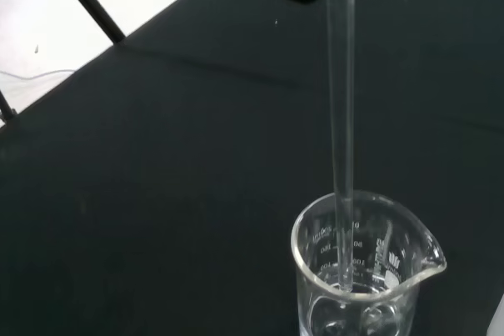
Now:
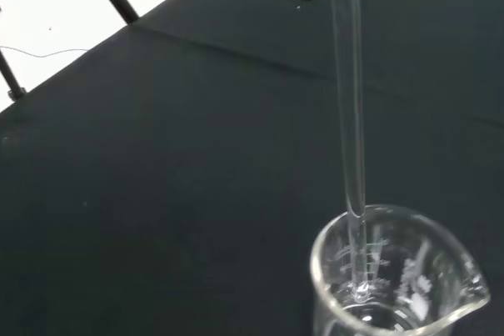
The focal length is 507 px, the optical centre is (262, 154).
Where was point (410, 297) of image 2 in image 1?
[383, 274]
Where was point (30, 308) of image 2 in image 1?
[36, 307]
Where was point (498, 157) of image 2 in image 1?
[464, 150]
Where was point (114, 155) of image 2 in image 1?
[108, 165]
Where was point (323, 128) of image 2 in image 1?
[303, 132]
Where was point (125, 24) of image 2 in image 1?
[111, 44]
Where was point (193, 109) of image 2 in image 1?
[181, 119]
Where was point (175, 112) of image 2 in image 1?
[164, 122]
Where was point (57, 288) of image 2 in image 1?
[60, 287]
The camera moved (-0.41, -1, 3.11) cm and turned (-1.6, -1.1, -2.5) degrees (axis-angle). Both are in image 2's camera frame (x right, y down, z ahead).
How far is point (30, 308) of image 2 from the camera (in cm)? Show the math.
Same point in image 1: (36, 307)
Lens distortion: small
Without the rotation = (36, 307) rotated by (1.6, 1.1, 2.5) degrees = (43, 281)
Shift in y = 281 - 308 = -27 px
Pixels from centre = 281 - 154 = 127 px
Depth = (focal length * move down - pixels from centre * move ahead) / shift = (507 * (-1) - 127 * 3.11) / (-27) = (-507 - 394.97) / (-27) = -901.97 / (-27) = 33.4 cm
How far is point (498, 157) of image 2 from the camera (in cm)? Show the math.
Same point in image 1: (464, 150)
Lens distortion: small
Without the rotation = (464, 150) rotated by (1.6, 1.1, 2.5) degrees = (476, 145)
Shift in x = 476 - 498 = -22 px
Pixels from centre = 476 - 262 = 214 px
Depth = (focal length * move right - pixels from centre * move ahead) / shift = (507 * (-0.41) - 214 * 3.11) / (-22) = (-207.87 - 665.54) / (-22) = -873.41 / (-22) = 39.7 cm
